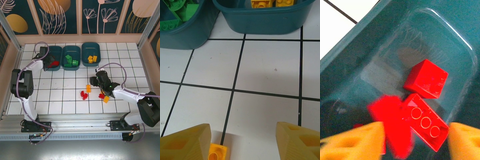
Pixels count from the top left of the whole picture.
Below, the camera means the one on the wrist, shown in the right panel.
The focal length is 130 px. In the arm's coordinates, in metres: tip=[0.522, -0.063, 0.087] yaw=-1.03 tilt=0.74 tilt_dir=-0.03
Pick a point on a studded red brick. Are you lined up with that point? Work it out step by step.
Studded red brick: pixel (424, 123)
Spot straight below the gripper: (389, 116)
Error right in the image ≈ 0.034 m
Error up in the image ≈ -0.007 m
Image right, in the arm's axes = (cos(yaw), sin(yaw)) = (cos(-1.03), sin(-1.03)) = (0.515, -0.857)
Image up, in the arm's axes = (-sin(yaw), cos(yaw)) = (0.857, 0.515)
Move = error right × image right + error up × image up = 0.034 × (0.515, -0.857) + (-0.007) × (0.857, 0.515) = (0.012, -0.033) m
Goal = tip + move = (0.522, -0.063) + (0.012, -0.033) = (0.534, -0.096) m
Length of the move = √(0.012² + (-0.033)²) = 0.035 m
Lined up (within 0.02 m)? 0.035 ≥ 0.02, so no
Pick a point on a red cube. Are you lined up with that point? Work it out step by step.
Red cube: pixel (426, 78)
Spot straight below the gripper: (389, 116)
Error right in the image ≈ 0.027 m
Error up in the image ≈ 0.042 m
Image right, in the arm's axes = (cos(yaw), sin(yaw)) = (cos(-1.03), sin(-1.03)) = (0.515, -0.857)
Image up, in the arm's axes = (-sin(yaw), cos(yaw)) = (0.857, 0.515)
Move = error right × image right + error up × image up = 0.027 × (0.515, -0.857) + 0.042 × (0.857, 0.515) = (0.050, -0.002) m
Goal = tip + move = (0.522, -0.063) + (0.050, -0.002) = (0.572, -0.065) m
Length of the move = √(0.050² + (-0.002)²) = 0.050 m
Lined up (within 0.02 m)? 0.050 ≥ 0.02, so no
